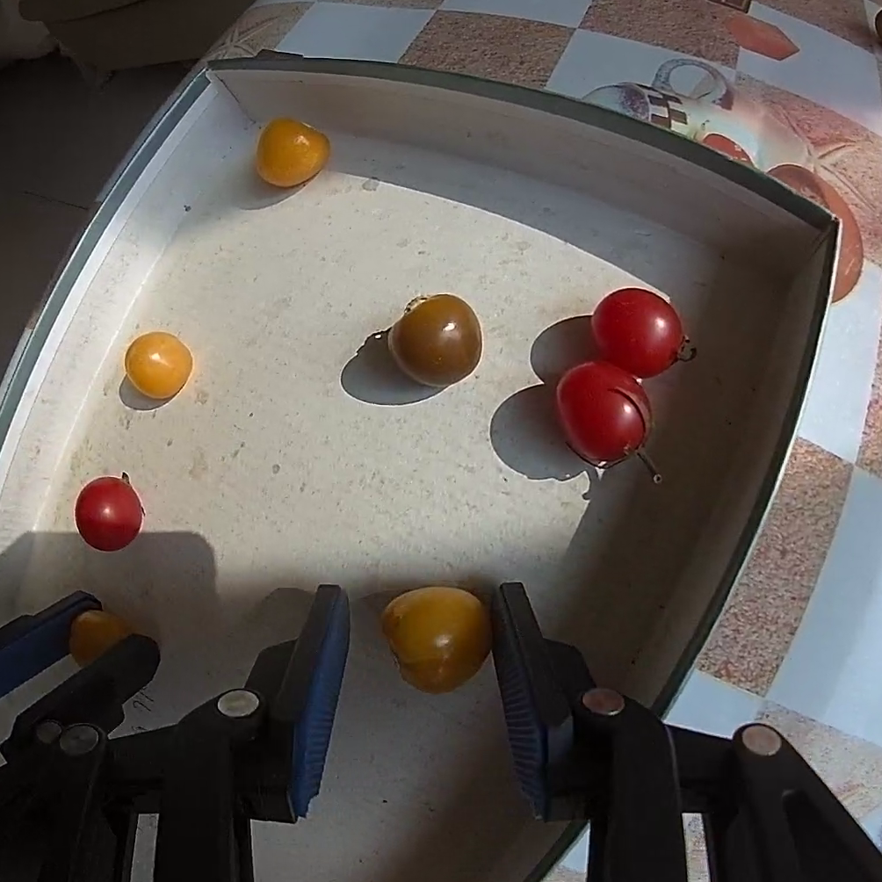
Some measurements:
* **the yellow tomato width:** 2.2 cm
* **distance from camera to the white tray:** 12.7 cm
* **the yellow tomato depth:** 10.7 cm
